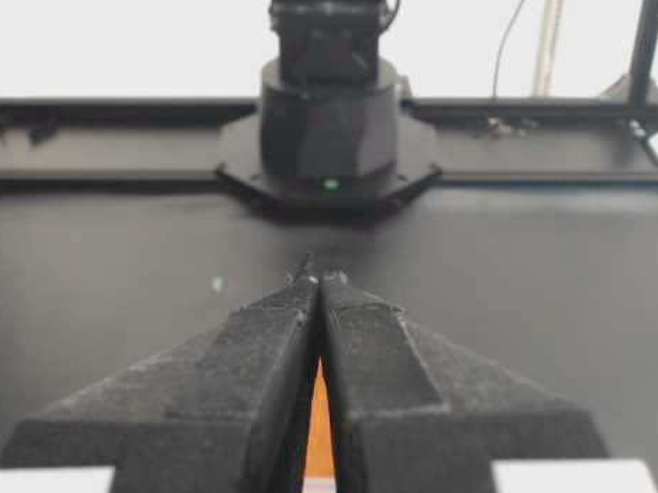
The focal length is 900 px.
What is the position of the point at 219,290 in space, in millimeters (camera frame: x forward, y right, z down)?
(562, -69, 28)

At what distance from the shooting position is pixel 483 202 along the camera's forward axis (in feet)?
2.218

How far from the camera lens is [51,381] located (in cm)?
48.3

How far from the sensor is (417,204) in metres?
0.669

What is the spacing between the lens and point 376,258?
599 millimetres

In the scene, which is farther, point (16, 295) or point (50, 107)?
point (50, 107)

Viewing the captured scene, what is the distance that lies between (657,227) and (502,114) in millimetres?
225

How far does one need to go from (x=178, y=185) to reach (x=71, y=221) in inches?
3.51

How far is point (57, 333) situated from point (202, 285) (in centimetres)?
9.4

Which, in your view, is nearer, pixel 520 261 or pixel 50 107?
pixel 520 261

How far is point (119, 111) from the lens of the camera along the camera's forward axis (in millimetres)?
823

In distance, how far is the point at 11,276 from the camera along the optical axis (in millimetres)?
578

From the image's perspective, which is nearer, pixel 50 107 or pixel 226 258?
pixel 226 258

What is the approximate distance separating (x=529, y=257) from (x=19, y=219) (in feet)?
1.189

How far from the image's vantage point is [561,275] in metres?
0.583

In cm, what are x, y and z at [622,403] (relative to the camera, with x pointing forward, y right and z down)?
(46.8, 15.4, 8.3)

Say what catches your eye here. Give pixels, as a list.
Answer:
- towel (317, 420)

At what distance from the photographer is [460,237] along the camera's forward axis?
24.69 inches
